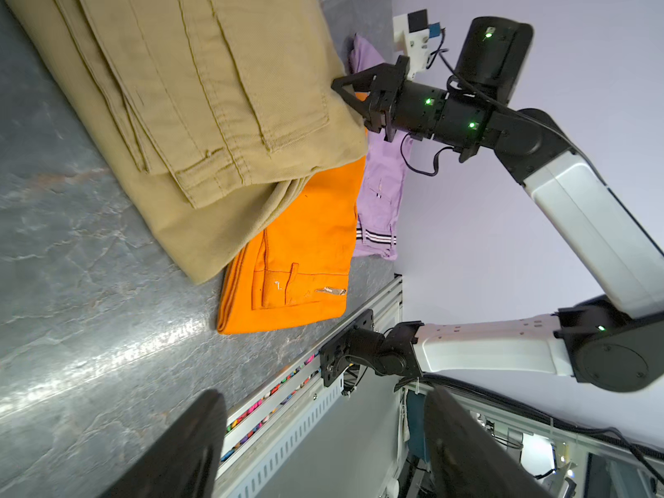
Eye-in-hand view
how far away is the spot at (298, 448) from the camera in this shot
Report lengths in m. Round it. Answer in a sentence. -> From where the picture was taken, the spot at (298, 448) is about 0.44 m away.
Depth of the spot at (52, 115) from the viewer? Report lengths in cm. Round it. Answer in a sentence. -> Measured from the camera, the spot at (52, 115) is 18 cm away.
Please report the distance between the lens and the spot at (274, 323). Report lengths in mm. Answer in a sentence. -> From where the picture was taken, the spot at (274, 323) is about 345 mm away.
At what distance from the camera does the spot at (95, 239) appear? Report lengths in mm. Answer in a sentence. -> The spot at (95, 239) appears at a camera distance of 208 mm.
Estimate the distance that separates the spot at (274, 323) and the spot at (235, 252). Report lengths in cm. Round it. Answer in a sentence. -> The direct distance between the spot at (274, 323) and the spot at (235, 252) works out to 12 cm.
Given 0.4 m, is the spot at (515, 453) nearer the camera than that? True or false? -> false
